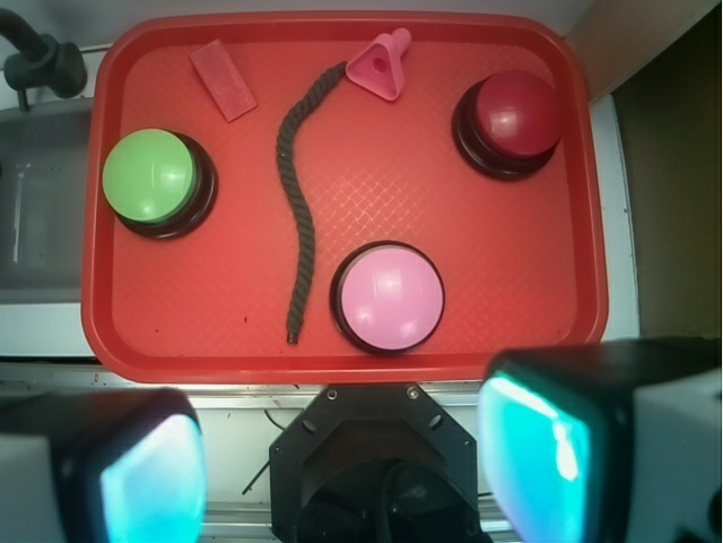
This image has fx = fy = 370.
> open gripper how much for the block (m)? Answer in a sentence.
I'd put it at 0.030 meters.
